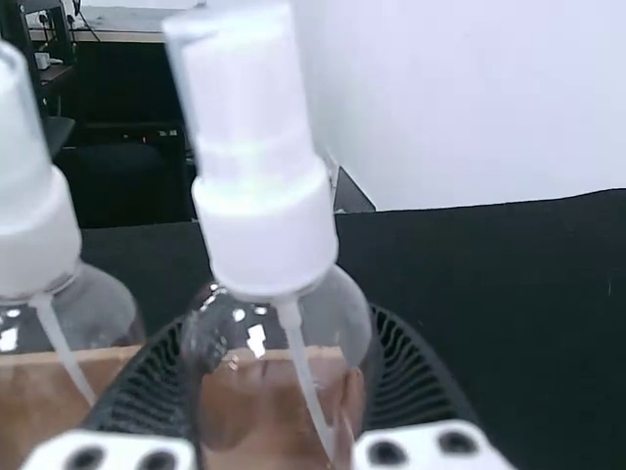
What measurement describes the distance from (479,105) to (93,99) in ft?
3.62

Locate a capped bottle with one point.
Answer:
(263, 324)

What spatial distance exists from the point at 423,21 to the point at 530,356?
2.143 ft

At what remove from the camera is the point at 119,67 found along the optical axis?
1.29 m

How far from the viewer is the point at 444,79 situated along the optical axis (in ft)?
2.33

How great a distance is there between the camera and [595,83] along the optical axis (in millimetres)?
476

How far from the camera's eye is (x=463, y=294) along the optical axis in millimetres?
259

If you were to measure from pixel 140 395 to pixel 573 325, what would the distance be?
0.23 m

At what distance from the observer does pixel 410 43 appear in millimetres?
778

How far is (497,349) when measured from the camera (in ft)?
0.74

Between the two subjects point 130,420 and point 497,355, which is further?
point 497,355

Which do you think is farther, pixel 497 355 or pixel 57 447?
pixel 497 355

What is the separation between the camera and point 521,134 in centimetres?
58.6

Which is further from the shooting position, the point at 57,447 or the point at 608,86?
the point at 608,86

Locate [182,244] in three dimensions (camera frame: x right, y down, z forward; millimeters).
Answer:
(-85, 9, 302)

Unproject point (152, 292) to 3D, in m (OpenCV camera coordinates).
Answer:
(-0.093, 0.037, 0.269)

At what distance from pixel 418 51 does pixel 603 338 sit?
641 millimetres

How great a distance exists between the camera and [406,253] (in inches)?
11.40
